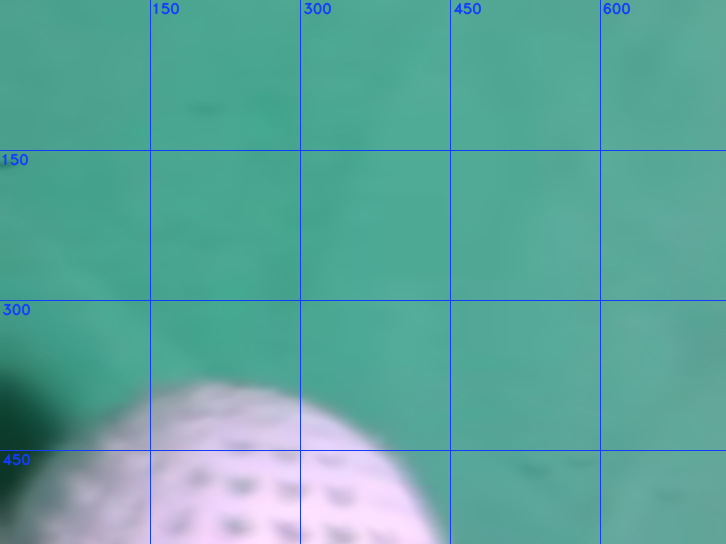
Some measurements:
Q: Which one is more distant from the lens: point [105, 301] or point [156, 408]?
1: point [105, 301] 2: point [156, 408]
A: 1
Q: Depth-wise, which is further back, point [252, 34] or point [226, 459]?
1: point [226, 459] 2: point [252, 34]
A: 2
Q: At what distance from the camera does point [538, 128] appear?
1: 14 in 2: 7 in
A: 2
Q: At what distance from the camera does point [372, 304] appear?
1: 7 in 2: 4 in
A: 1
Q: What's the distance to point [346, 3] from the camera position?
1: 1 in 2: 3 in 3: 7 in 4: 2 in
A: 3
